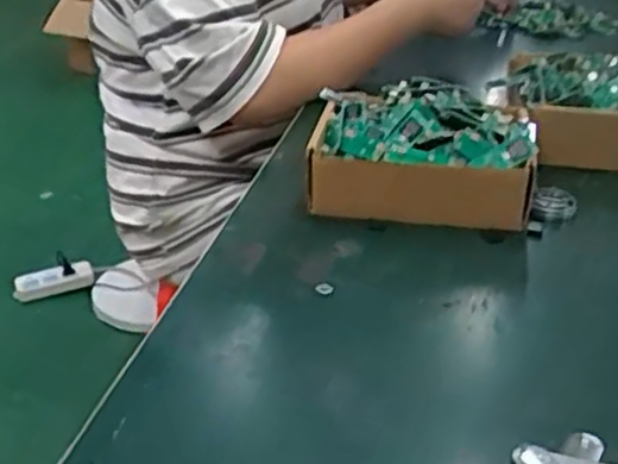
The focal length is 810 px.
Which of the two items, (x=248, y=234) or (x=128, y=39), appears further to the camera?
(x=128, y=39)

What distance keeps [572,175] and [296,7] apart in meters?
0.393

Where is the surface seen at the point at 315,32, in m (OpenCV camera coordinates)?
(0.007, -0.209, 0.854)

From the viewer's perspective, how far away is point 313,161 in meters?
0.599

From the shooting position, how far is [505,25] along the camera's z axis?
1.106 meters

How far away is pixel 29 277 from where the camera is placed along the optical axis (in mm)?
1739

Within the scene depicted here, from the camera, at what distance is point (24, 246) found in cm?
193.6

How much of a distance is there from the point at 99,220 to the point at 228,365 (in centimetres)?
157.3

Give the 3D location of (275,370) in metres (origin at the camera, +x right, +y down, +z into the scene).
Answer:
(-0.020, 0.080, 0.472)

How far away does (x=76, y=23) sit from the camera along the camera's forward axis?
8.772 ft

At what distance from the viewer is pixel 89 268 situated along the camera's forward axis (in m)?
1.768

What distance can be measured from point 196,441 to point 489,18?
85.3cm

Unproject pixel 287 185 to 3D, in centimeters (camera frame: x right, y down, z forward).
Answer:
(-1.9, -4.0, 68.9)

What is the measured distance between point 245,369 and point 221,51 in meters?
0.398

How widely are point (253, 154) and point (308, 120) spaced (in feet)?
0.644

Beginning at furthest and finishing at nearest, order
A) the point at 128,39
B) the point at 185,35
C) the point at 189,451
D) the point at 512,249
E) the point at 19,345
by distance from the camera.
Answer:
the point at 19,345, the point at 128,39, the point at 185,35, the point at 512,249, the point at 189,451

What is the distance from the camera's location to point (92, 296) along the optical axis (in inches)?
67.65

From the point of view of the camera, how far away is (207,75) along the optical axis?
789 mm

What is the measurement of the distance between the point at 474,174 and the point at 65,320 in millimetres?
1282

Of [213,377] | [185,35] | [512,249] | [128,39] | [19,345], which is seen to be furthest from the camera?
[19,345]

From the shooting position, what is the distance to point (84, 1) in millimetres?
2641

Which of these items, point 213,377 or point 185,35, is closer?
point 213,377

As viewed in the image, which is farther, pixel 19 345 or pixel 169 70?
pixel 19 345
